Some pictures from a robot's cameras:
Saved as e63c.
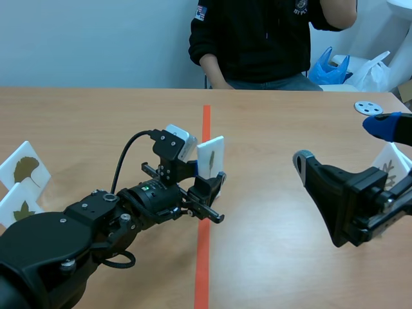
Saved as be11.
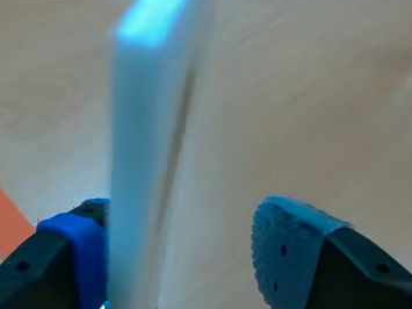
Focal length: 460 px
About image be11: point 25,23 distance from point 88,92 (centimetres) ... 8.4
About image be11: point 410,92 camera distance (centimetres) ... 32.6
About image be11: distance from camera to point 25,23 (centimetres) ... 30.8
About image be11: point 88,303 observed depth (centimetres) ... 12.2
